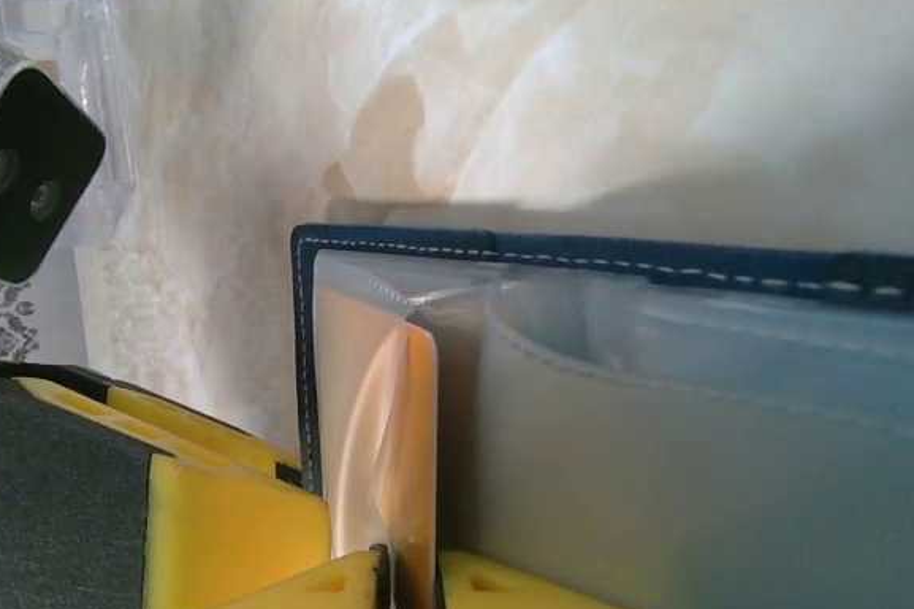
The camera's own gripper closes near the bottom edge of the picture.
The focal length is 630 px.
How far left or right of the fingertips is the card holder located at 686,451? Roughly is fine. Spell it out. Right one inch
